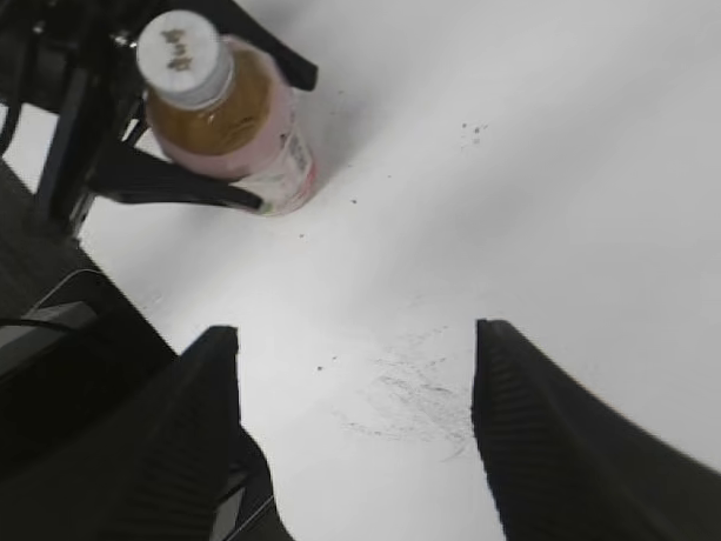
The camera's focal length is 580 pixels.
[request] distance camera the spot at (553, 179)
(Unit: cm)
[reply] 40.4 cm
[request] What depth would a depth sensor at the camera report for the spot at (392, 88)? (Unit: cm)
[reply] 40.9 cm
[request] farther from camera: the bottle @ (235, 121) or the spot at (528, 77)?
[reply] the spot at (528, 77)
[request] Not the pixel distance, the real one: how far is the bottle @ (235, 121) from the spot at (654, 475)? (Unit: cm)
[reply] 19.7 cm
